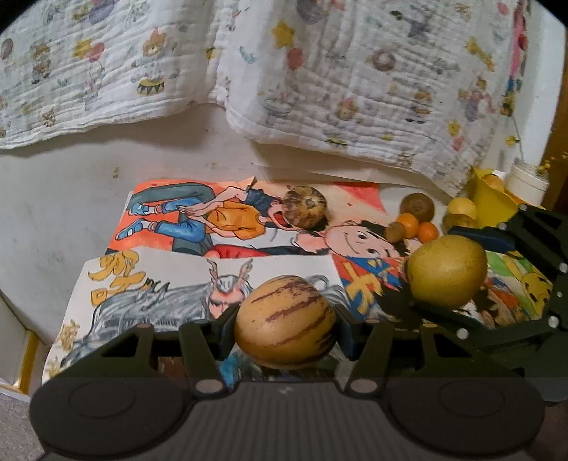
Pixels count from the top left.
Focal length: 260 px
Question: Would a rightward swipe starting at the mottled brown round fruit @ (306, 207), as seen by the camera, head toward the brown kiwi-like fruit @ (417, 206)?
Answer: Yes.

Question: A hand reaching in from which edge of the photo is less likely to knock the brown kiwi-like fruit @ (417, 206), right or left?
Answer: Left.

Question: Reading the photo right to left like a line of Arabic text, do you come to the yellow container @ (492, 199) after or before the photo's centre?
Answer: Before.

